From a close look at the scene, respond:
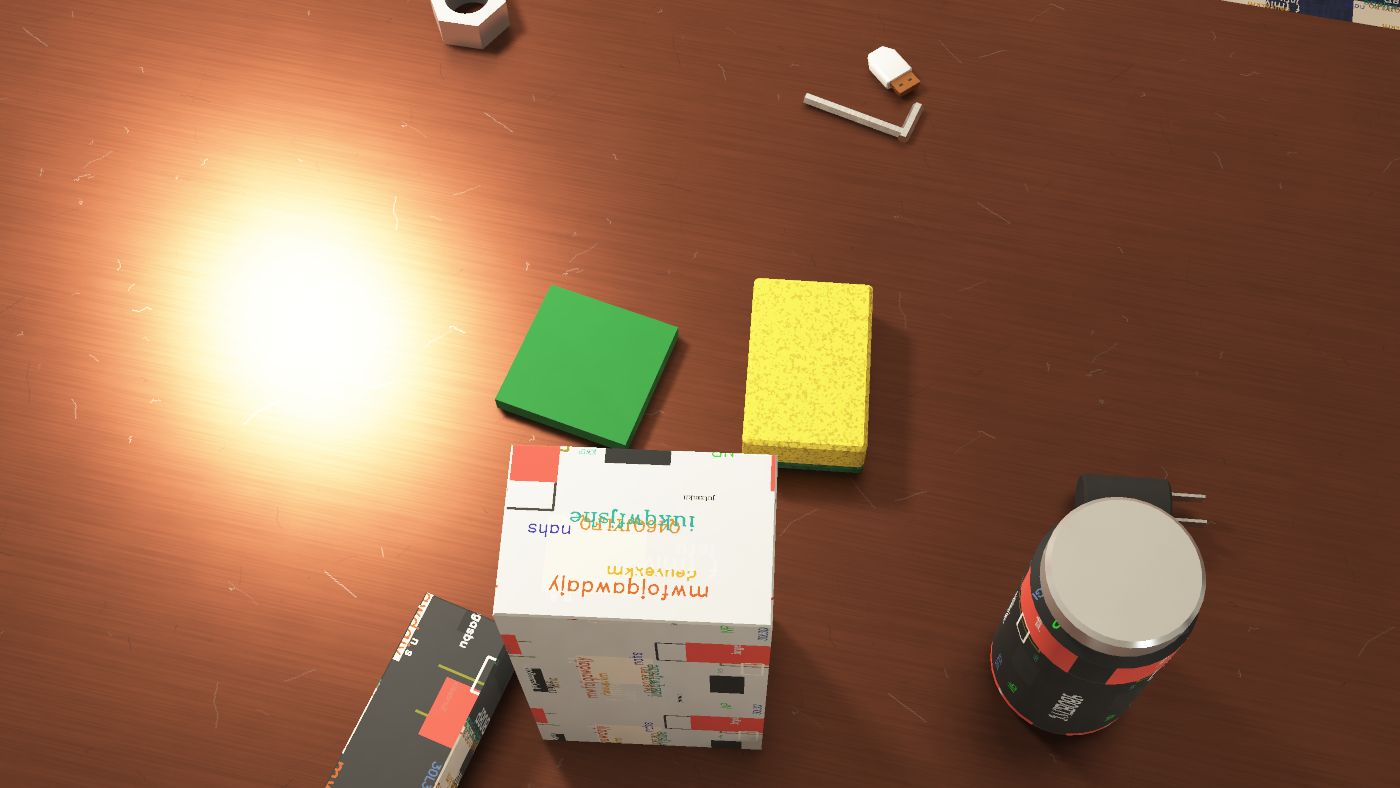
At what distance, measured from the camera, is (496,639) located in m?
0.709

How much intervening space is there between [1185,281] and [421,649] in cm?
42.6

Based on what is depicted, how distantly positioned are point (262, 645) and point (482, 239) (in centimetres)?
23.7

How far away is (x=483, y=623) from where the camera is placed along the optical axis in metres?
0.713

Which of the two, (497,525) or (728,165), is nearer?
(497,525)

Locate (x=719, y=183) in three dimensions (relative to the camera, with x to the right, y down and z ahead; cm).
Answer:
(1.0, -11.2, 85.7)

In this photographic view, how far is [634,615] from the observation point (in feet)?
1.854

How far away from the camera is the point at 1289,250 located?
0.835 m

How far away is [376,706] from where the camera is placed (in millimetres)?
697

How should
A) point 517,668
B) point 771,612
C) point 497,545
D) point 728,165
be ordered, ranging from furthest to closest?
point 728,165 > point 497,545 > point 517,668 > point 771,612

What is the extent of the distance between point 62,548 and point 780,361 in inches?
13.99

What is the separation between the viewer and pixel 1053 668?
653 mm

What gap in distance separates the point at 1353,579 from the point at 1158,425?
4.49 inches

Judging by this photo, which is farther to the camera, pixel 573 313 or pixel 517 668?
pixel 573 313

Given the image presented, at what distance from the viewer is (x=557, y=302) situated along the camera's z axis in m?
0.815

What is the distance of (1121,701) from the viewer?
2.217ft

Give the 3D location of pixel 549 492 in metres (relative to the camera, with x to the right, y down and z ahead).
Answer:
(-0.055, 0.036, 0.586)

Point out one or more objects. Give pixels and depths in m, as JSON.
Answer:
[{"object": "sponge", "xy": [809, 374], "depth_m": 0.775}, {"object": "box", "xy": [640, 592], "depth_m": 0.569}]
